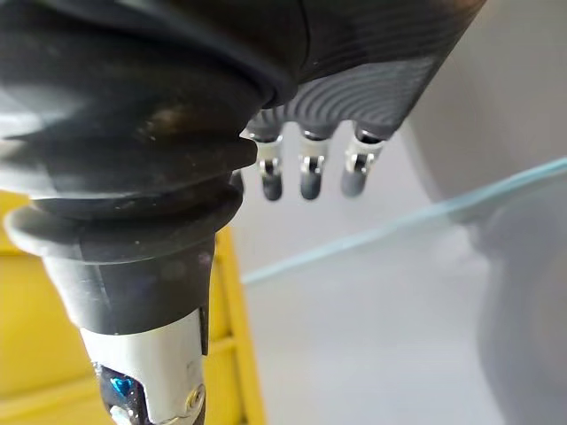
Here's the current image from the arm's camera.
What's the distance to pixel 374,116 from the camera position in centimetres? Round it.
11
Checking: how far is pixel 118,349 from my camera right now in centimetres? Round it.
7
What's the z-distance of pixel 142,62 from the camera in centimetres? Round it.
4
Estimate, in the real 3D scene, the distance from pixel 374,116 to pixel 160,353. Give it in centimetres. Round it.
12
Which one is more in the foreground, pixel 160,353 or pixel 201,138?
pixel 201,138
Along the viewing direction, how far away is pixel 161,289 in centimetres? Round it.
7
distance from camera to pixel 94,210 in centimetres? Round it.
5
Find the distance between pixel 201,138 and pixel 118,349. Give it in centimetres. Round it.
6
